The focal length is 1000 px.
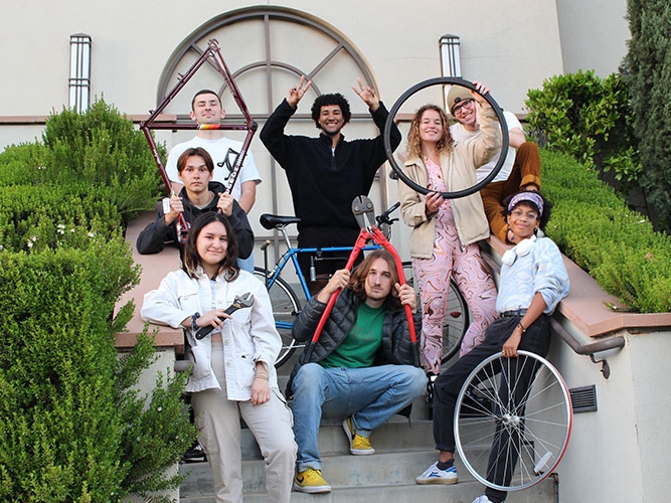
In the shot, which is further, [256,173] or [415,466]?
[256,173]

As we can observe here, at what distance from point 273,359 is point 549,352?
5.81ft

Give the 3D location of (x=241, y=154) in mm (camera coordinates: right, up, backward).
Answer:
(-597, 620, -6414)

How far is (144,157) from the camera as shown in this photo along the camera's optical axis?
730 centimetres

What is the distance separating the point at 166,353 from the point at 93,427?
784mm

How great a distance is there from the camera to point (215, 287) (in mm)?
5046

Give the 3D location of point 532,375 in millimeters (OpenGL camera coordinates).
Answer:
(1059, -668, -5364)

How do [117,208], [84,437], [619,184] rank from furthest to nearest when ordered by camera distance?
[619,184], [117,208], [84,437]

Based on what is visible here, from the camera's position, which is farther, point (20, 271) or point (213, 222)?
point (213, 222)

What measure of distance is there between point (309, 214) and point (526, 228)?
5.39ft

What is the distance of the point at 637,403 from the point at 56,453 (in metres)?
2.64

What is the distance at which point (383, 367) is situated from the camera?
564 centimetres

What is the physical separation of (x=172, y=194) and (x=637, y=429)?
305 cm

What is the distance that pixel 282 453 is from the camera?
480cm

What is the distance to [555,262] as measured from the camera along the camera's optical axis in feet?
18.3

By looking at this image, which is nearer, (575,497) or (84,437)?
(84,437)

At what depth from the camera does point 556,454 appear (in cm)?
550

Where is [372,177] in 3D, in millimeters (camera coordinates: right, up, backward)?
(260, 516, -6984)

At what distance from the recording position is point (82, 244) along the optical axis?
5.72m

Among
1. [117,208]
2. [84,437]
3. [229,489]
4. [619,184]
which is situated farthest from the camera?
[619,184]

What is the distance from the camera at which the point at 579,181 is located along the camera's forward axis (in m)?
7.72

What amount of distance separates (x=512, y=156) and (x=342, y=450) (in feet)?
8.12

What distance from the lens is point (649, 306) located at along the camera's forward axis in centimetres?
499
